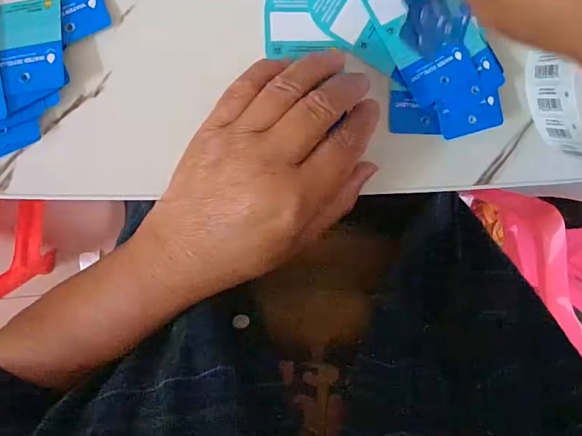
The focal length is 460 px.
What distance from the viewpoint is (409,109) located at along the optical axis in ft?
0.873

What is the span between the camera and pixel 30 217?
0.743 m

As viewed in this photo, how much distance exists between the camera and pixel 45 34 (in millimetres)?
210

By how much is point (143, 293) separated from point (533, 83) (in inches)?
11.34

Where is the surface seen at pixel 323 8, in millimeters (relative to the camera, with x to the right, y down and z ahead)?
(21, -122, 246)

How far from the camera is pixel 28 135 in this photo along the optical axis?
0.740ft

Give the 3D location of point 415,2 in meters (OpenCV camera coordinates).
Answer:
(0.060, -0.099, 0.190)

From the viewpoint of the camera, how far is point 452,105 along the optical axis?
10.49 inches

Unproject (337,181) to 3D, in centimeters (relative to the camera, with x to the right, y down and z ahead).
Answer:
(2.3, -1.8, 22.8)

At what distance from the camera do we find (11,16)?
0.203 metres

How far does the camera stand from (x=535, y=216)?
0.570m

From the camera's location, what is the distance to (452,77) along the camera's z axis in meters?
0.261

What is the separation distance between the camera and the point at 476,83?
26.4 centimetres
